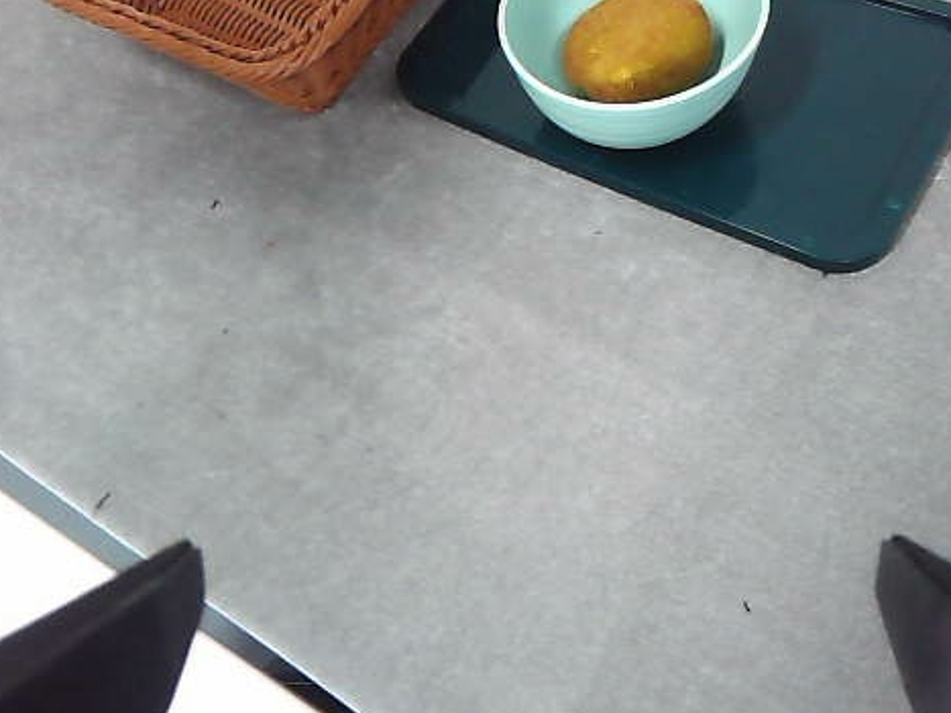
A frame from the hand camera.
What side-to-side motion aligns the claw with the yellow-brown fruit?
Answer: 4.5 centimetres right
if the hand moves 20 centimetres straight ahead, does it still fall short of the dark plate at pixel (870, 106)
Answer: yes
Approach-axis distance from fingertips to the yellow-brown fruit, please.
Answer: about 33.3 centimetres
does the tool need to go right to center on the bowl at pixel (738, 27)
Answer: yes
